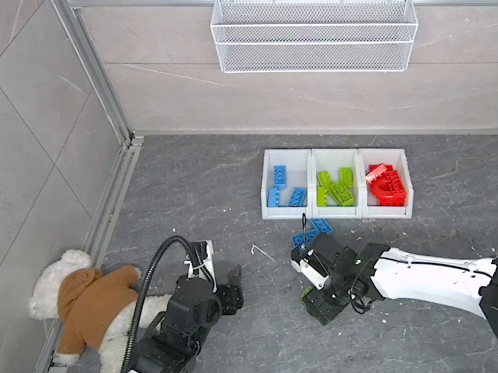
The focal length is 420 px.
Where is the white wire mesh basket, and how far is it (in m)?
(359, 38), 0.900 m
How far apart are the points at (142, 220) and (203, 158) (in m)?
0.24
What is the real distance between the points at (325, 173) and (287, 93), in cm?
24.8
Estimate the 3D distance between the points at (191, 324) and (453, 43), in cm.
87.2
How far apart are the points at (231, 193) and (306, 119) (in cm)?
32.4
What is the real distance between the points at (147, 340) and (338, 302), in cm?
32.8
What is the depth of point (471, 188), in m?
1.11
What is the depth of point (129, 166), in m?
1.19
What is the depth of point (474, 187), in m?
1.12
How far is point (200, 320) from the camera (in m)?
0.64
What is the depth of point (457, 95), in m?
1.18
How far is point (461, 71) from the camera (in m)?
1.11
